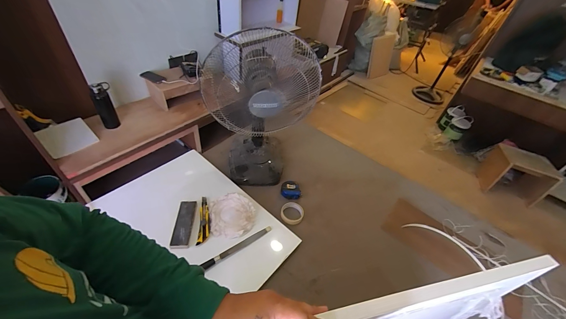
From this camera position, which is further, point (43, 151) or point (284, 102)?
point (43, 151)

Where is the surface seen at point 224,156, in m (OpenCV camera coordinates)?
(-0.271, -0.015, 1.134)

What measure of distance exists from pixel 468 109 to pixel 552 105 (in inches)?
21.41

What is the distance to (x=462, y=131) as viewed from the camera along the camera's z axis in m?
2.330

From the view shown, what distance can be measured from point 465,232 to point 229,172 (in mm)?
1003

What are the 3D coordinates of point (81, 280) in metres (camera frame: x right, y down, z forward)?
(-0.209, 0.126, 0.254)

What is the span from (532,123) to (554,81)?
1.006 ft

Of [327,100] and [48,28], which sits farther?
[327,100]

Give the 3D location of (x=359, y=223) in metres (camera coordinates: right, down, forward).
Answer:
(0.313, 0.260, 0.997)

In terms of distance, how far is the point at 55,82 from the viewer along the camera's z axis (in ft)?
4.254

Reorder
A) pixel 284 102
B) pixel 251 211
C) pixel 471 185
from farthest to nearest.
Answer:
pixel 471 185, pixel 251 211, pixel 284 102

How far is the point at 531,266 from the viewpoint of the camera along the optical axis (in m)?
0.451

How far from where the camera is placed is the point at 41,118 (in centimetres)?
130.8

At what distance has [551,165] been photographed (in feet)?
5.989

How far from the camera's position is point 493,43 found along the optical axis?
2080 millimetres

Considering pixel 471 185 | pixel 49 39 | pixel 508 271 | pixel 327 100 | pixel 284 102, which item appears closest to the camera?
pixel 508 271

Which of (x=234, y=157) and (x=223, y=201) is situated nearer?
(x=223, y=201)

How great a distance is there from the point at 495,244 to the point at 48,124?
2198 millimetres

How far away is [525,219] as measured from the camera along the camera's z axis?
1652mm

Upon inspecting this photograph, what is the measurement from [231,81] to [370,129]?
1971 millimetres

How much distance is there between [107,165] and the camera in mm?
1339

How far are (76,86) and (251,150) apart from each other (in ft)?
3.494

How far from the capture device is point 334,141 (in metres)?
1.238
